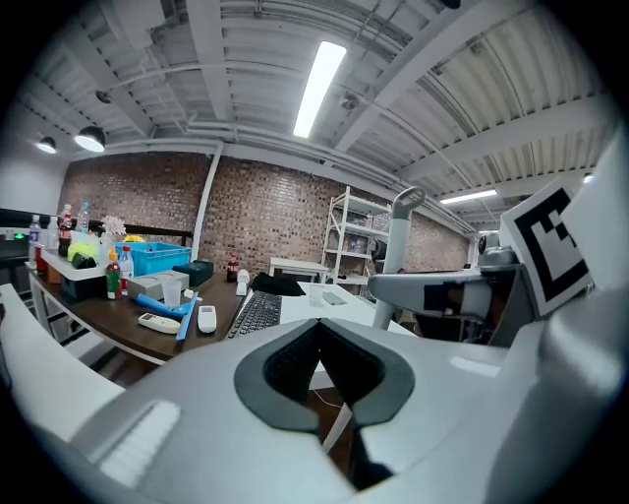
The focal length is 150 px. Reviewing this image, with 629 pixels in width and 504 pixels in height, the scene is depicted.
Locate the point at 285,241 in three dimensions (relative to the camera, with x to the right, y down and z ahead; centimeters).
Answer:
(-49.3, -11.3, 241.9)

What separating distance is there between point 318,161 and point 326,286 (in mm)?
2471

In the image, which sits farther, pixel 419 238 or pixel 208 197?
pixel 419 238

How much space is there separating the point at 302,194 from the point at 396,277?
2583mm

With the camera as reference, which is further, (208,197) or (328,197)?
(328,197)

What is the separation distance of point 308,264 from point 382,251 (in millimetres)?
1345

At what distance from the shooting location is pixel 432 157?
6.460 feet

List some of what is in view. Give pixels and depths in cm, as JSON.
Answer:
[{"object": "handle", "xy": [398, 236], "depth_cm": 14.4}]

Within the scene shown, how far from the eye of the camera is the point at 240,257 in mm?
2186

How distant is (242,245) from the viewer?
2198 mm

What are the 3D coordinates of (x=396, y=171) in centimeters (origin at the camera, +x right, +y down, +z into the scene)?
(180.4, -170.7, 285.2)

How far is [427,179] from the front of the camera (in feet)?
9.155

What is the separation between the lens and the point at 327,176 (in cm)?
261.5

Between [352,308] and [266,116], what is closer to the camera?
[352,308]

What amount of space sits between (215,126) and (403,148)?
3032 mm

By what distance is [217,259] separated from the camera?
2081 millimetres

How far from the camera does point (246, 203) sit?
220.6cm

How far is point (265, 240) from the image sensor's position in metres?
2.313
